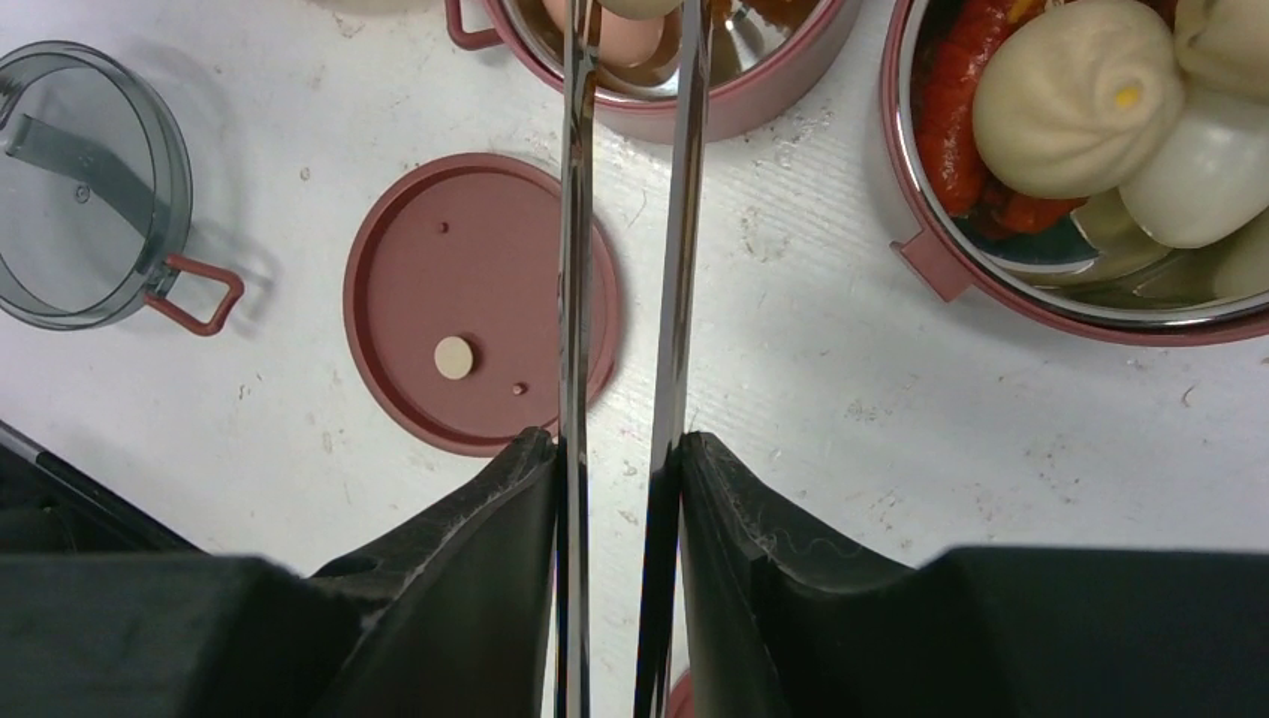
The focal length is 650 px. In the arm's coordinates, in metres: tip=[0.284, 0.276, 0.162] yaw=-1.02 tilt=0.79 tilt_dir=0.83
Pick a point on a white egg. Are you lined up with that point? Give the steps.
White egg: at (1196, 193)
Where the gripper would land if lowered vertically: (714, 359)
Gap right in the image ≈ 0.159 m
Gap up in the image ≈ 0.063 m
Image right, in the arm's axes = (cos(yaw), sin(yaw)) = (cos(-1.02), sin(-1.02)) = (0.523, -0.852)
Image up, in the arm's axes = (-sin(yaw), cos(yaw)) = (0.852, 0.523)
Move = gap right × image right + gap up × image up = 0.159 × (0.523, -0.852) + 0.063 × (0.852, 0.523) = (0.137, -0.103) m
Goal = tip + move = (0.284, 0.276) + (0.137, -0.103) = (0.421, 0.173) m
Distance to move = √(0.137² + (-0.103)²) = 0.171 m
Lined up (within 0.02 m)? 0.171 ≥ 0.02, so no
